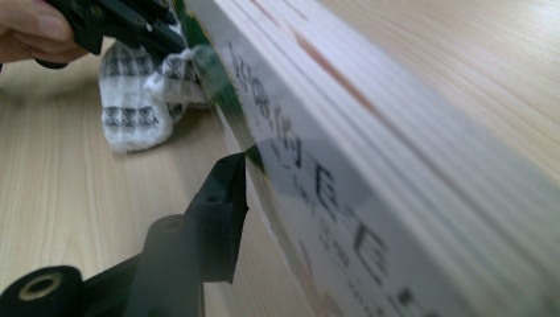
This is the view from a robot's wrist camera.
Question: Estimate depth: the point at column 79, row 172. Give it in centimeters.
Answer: 20

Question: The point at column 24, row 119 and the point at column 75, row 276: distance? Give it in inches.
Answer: 10

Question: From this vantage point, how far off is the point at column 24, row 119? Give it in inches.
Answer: 10

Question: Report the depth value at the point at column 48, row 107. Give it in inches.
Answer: 10

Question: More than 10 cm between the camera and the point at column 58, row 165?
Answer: yes

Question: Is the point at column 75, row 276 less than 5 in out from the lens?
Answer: yes

